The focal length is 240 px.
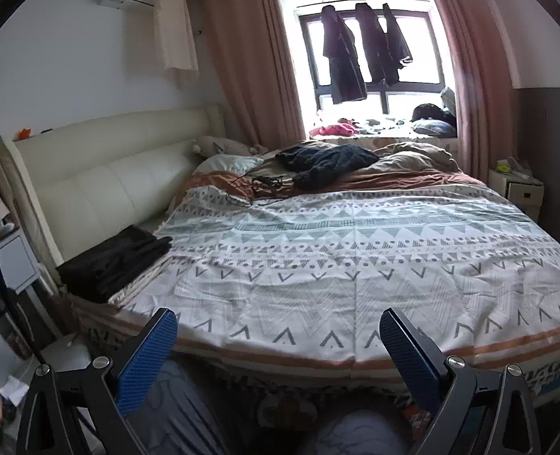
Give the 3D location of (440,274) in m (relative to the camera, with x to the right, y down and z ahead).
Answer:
(0.347, 0.096, 0.438)

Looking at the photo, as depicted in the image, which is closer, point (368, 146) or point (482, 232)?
point (482, 232)

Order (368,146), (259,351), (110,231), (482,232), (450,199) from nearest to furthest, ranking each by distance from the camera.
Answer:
(259,351) < (482,232) < (450,199) < (110,231) < (368,146)

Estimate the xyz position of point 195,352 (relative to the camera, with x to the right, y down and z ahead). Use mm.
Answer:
(-150, 218, 372)

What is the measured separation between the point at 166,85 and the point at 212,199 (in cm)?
119.3

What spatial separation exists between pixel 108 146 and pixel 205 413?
131.8cm

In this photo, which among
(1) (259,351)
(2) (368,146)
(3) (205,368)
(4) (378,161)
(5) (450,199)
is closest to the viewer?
(1) (259,351)

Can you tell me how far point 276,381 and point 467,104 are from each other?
76.94 inches

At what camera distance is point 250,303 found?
0.472 m

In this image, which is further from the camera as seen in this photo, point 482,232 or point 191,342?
point 482,232

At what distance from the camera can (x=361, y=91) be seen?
74.04 inches

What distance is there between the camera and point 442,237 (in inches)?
22.98

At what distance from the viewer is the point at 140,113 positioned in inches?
49.14

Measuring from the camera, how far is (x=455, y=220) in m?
0.661

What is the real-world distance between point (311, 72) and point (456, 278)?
2.739m

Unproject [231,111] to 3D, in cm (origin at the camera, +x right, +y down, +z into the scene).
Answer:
(-40.5, -99.0, 190.0)

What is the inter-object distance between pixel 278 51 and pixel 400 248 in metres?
1.756

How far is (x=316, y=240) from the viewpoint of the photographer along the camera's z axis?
69.7 cm

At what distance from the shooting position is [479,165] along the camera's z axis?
1314 millimetres

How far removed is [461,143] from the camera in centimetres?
137.9

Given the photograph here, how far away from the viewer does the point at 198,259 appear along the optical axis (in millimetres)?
681

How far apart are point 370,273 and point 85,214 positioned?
115.5cm

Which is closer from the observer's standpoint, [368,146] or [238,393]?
[238,393]
